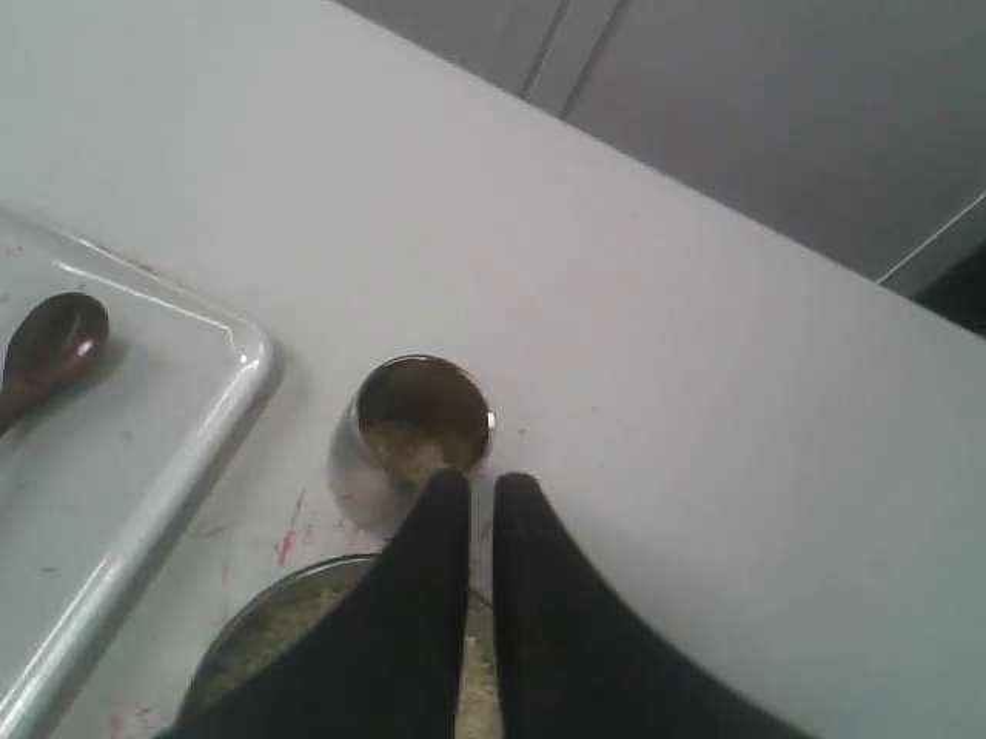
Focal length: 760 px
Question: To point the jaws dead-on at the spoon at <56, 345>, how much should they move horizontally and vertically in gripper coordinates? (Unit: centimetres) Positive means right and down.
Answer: (-20.2, 5.8)

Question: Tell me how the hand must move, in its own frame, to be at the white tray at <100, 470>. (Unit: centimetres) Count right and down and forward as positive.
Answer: (-17.7, 10.9, 21.0)

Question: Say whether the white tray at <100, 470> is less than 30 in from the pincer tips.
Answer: yes

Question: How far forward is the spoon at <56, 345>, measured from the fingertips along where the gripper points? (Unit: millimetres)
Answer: 239

